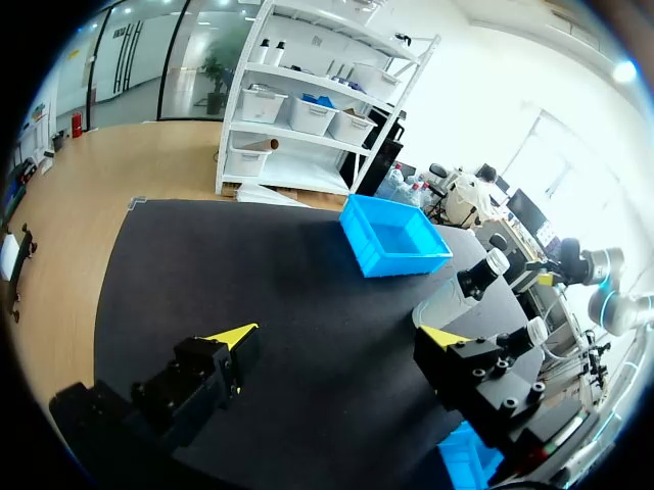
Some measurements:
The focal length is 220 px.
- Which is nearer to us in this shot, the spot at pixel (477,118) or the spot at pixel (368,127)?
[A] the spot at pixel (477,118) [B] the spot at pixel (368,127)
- B
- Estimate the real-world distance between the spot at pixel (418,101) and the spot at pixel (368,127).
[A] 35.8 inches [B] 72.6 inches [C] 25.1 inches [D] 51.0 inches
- A
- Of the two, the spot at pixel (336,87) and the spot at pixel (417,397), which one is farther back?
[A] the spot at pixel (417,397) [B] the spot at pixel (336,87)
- B
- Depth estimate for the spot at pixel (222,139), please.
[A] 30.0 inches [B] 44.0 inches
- B
